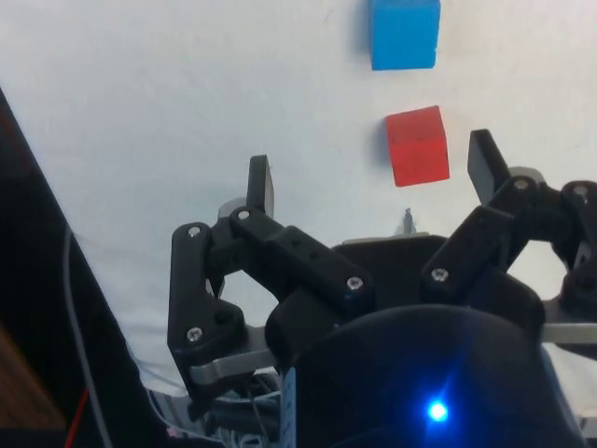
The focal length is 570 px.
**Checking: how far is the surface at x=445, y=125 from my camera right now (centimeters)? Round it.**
53 centimeters.

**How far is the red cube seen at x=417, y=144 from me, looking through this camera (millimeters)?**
492 millimeters.

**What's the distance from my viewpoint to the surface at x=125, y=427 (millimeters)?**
1062 millimeters.

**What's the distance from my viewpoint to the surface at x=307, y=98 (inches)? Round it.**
21 inches.

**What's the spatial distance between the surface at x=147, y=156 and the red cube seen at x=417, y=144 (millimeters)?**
269 millimeters.

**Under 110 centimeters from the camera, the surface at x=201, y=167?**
Yes.

